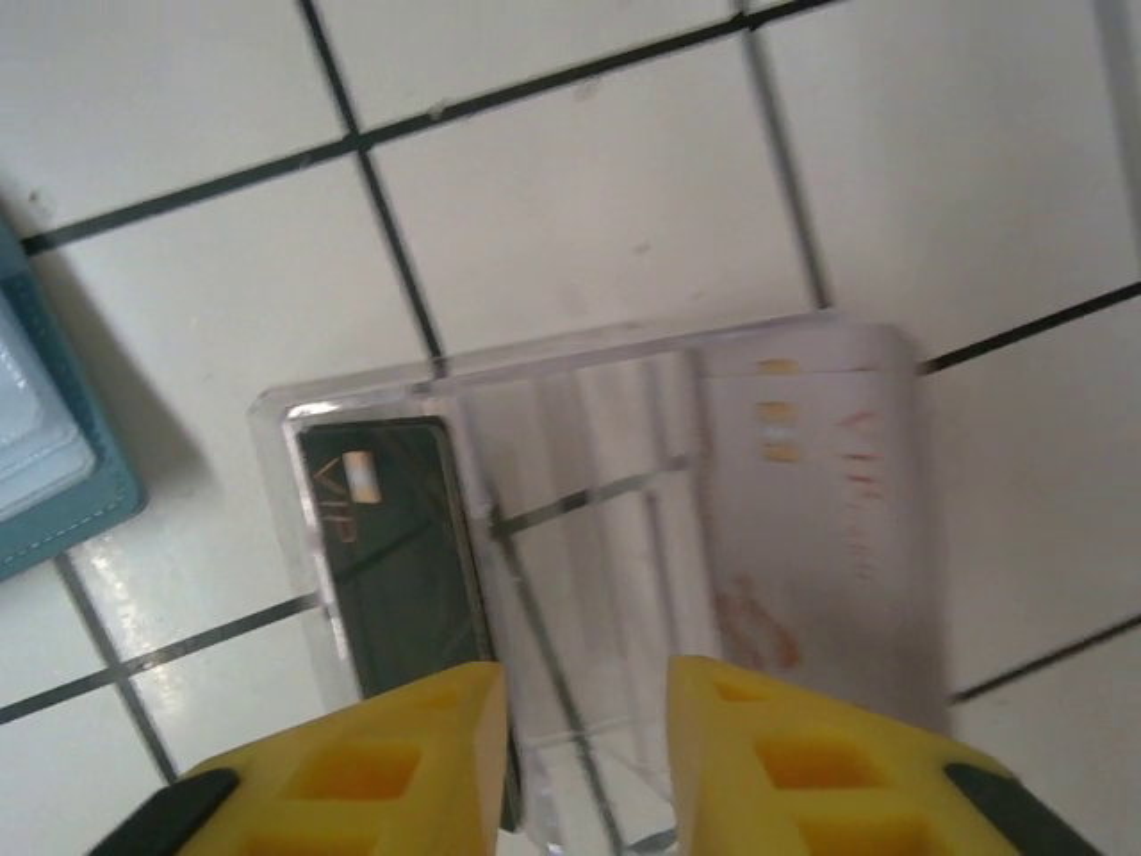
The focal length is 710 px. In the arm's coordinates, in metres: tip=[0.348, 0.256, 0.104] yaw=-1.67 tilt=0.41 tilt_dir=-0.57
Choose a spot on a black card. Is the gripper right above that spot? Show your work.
Black card: at (396, 553)
Where the gripper would land: (515, 535)
Offset right in the image ~ -0.027 m
Offset up in the image ~ 0.008 m, ignoring height (the point only appears below the landing spot because of the viewpoint)
Image right, in the arm's axes = (cos(yaw), sin(yaw)) = (cos(-1.67), sin(-1.67)) = (-0.099, -0.995)
Image up, in the arm's axes = (-sin(yaw), cos(yaw)) = (0.995, -0.099)
Move = offset right * image right + offset up * image up = -0.027 * (-0.099, -0.995) + 0.008 * (0.995, -0.099) = (0.011, 0.026) m
Goal = tip + move = (0.348, 0.256) + (0.011, 0.026) = (0.359, 0.282) m
Length of the move = sqrt(0.011**2 + 0.026**2) = 0.028 m
Lined up (within 0.02 m)? 0.028 >= 0.02, so no
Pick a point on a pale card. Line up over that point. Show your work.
Pale card: at (812, 518)
Where the gripper would land: (515, 535)
Offset right in the image ~ 0.050 m
Offset up in the image ~ 0.014 m
Image right, in the arm's axes = (cos(yaw), sin(yaw)) = (cos(-1.67), sin(-1.67)) = (-0.099, -0.995)
Image up, in the arm's axes = (-sin(yaw), cos(yaw)) = (0.995, -0.099)
Move = offset right * image right + offset up * image up = 0.050 * (-0.099, -0.995) + 0.014 * (0.995, -0.099) = (0.009, -0.051) m
Goal = tip + move = (0.348, 0.256) + (0.009, -0.051) = (0.357, 0.205) m
Length of the move = sqrt(0.009**2 + (-0.051)**2) = 0.052 m
Lined up before moving (within 0.02 m)? 0.052 >= 0.02, so no
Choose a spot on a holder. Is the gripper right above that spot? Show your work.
Holder: at (45, 446)
Where the gripper would land: (515, 535)
Offset right in the image ~ -0.099 m
Offset up in the image ~ 0.030 m
Image right, in the arm's axes = (cos(yaw), sin(yaw)) = (cos(-1.67), sin(-1.67)) = (-0.099, -0.995)
Image up, in the arm's axes = (-sin(yaw), cos(yaw)) = (0.995, -0.099)
Move = offset right * image right + offset up * image up = -0.099 * (-0.099, -0.995) + 0.030 * (0.995, -0.099) = (0.040, 0.096) m
Goal = tip + move = (0.348, 0.256) + (0.040, 0.096) = (0.388, 0.352) m
Length of the move = sqrt(0.040**2 + 0.096**2) = 0.104 m
Lined up (within 0.02 m)? 0.104 >= 0.02, so no
